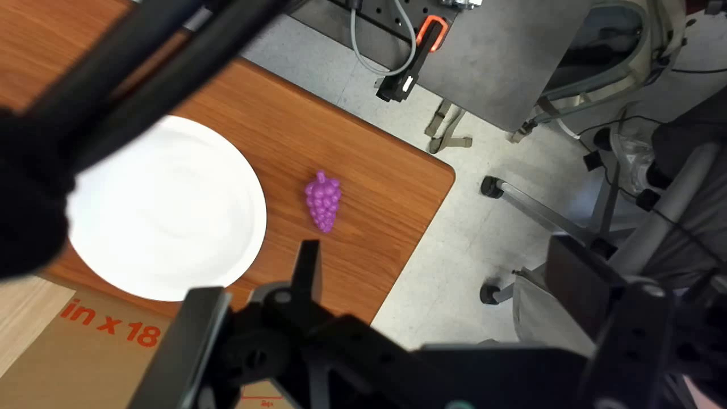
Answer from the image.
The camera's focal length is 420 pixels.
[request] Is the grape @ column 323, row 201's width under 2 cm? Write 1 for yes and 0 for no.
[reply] 0
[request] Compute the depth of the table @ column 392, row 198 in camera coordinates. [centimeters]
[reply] around 54.2 cm
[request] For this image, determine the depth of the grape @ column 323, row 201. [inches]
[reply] around 19.6 in
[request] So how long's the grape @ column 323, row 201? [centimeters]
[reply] around 6.5 cm
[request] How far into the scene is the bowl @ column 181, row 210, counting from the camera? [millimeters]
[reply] around 509 mm
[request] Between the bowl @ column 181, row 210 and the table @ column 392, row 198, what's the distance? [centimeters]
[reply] around 26.2 cm
